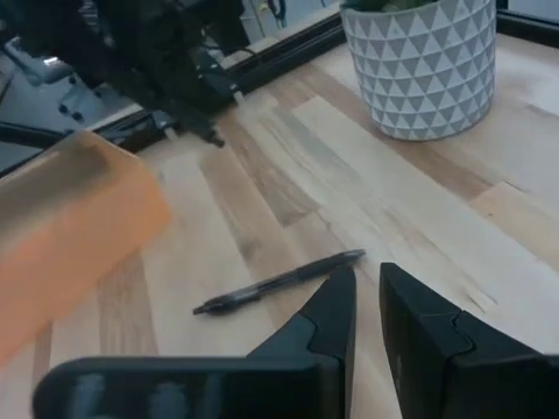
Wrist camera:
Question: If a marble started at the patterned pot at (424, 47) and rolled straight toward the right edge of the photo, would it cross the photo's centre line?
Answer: no

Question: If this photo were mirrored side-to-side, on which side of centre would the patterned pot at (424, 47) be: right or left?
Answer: left

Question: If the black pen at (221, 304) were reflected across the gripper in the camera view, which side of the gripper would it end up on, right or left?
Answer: right

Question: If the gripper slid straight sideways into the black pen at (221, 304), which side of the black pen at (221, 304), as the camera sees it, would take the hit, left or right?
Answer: right

